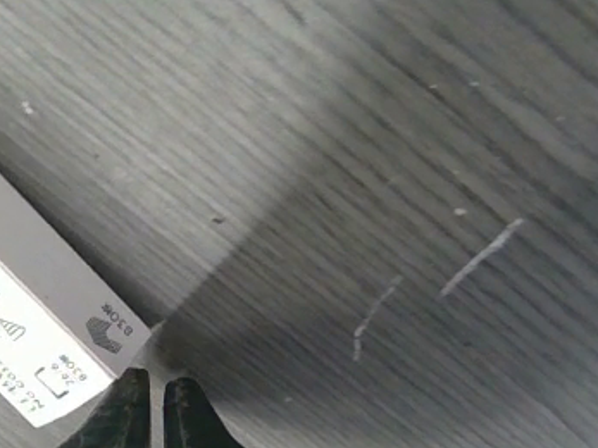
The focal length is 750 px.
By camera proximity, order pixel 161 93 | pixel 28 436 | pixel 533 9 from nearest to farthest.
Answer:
pixel 533 9 < pixel 161 93 < pixel 28 436

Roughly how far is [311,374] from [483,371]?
30 millimetres

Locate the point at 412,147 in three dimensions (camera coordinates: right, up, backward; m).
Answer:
(0.014, 0.010, -0.103)

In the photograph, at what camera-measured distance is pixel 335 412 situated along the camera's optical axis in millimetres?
137

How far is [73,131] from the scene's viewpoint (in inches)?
4.69

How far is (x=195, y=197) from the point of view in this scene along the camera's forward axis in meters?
0.119

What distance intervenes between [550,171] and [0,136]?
0.086 meters

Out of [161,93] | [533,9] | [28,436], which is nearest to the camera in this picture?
[533,9]

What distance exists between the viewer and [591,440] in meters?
0.121

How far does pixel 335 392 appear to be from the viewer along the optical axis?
0.134 m

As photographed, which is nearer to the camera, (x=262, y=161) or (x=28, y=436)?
(x=262, y=161)

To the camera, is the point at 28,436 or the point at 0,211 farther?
the point at 28,436

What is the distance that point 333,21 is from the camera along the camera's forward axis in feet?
0.316

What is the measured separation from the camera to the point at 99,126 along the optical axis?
0.384 ft

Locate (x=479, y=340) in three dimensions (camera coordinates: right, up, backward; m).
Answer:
(0.027, -0.018, -0.117)

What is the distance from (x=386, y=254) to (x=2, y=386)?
3.07 inches

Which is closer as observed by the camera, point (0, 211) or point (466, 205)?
point (466, 205)

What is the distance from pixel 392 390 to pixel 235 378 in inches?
1.19

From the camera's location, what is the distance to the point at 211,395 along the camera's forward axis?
0.480 feet

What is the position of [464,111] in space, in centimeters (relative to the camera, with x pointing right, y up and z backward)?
(2.0, 1.3, -9.8)

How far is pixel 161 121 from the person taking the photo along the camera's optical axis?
0.113 metres

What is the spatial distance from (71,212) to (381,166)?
0.057 metres
